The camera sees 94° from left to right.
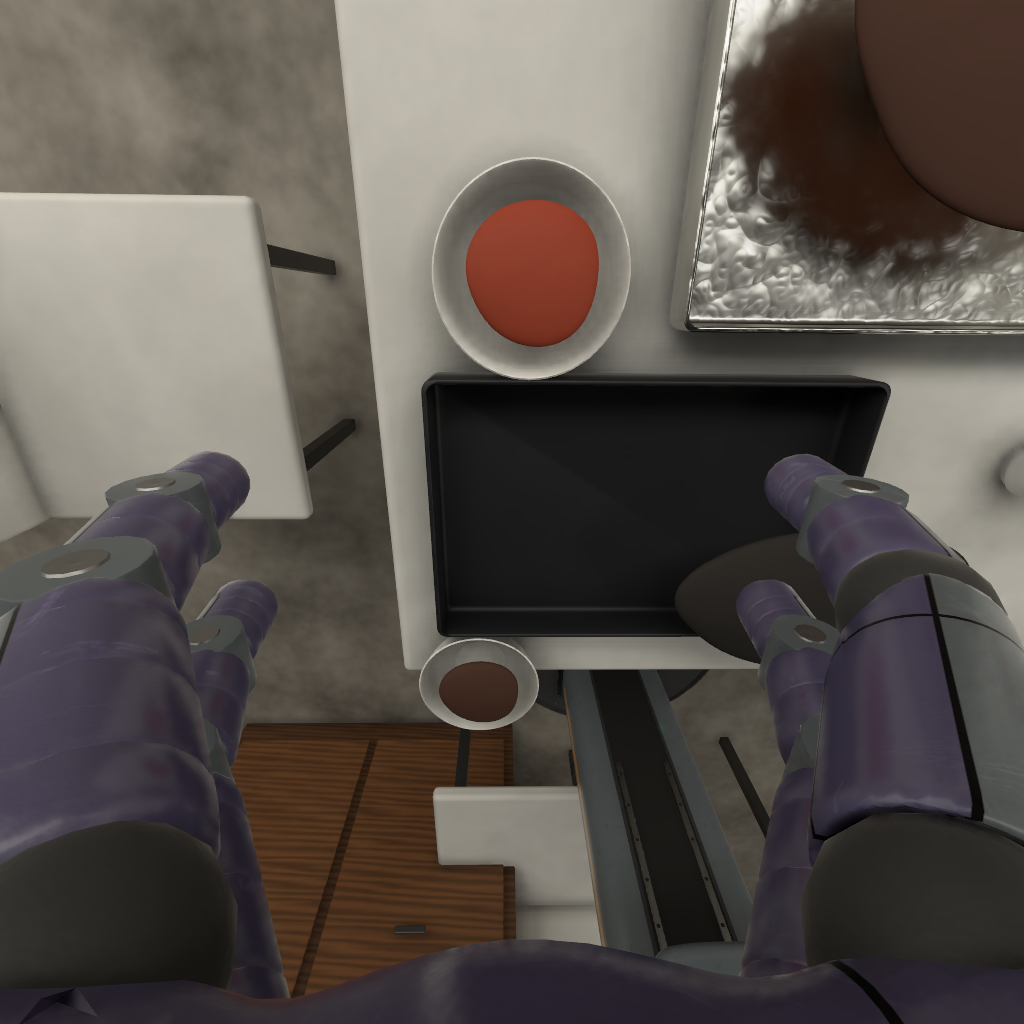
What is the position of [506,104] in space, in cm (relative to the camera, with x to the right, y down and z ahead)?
(-0.4, -32.3, 37.5)

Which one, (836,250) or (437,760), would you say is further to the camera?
(437,760)

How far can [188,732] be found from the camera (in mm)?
54

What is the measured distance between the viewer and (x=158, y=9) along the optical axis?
2.940ft

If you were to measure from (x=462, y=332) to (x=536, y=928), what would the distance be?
4.979 feet

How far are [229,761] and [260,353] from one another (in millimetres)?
738

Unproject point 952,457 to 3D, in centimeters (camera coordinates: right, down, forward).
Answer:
(46.6, -5.8, 50.1)

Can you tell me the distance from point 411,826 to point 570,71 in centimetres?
156.9

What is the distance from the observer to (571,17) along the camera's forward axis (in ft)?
1.165

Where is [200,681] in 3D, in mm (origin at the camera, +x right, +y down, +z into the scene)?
(-75, 41, 114)

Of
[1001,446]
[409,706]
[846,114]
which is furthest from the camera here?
[409,706]

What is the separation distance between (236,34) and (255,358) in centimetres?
73.3

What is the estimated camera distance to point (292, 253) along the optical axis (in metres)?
0.855

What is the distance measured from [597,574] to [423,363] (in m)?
0.298

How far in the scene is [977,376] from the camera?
46.7cm

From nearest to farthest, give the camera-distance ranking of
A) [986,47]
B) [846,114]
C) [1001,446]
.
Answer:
1. [986,47]
2. [846,114]
3. [1001,446]

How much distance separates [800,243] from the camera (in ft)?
1.356

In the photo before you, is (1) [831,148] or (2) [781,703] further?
(1) [831,148]

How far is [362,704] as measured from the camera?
161.1 cm

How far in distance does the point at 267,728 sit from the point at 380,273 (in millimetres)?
1685

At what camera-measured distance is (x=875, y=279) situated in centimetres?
42.6

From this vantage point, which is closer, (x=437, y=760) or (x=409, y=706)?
(x=437, y=760)

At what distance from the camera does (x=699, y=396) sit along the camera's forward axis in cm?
46.6
